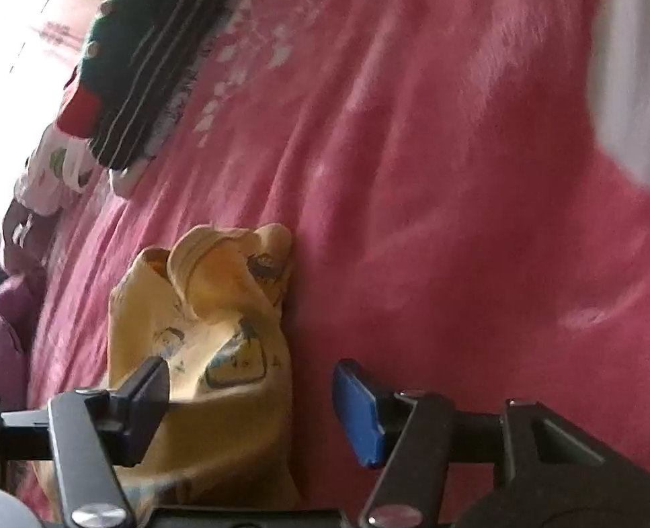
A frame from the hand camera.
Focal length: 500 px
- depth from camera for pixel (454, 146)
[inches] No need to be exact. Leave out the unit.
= 6
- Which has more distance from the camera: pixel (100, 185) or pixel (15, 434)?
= pixel (100, 185)
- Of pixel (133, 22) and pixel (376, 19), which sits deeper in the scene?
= pixel (133, 22)
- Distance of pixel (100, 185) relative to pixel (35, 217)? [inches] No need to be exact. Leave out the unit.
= 13
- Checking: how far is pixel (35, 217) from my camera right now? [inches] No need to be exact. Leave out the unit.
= 31
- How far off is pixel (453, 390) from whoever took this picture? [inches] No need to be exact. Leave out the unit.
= 5
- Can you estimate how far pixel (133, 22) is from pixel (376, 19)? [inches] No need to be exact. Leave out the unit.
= 9
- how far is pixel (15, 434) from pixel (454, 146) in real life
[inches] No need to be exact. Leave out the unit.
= 6
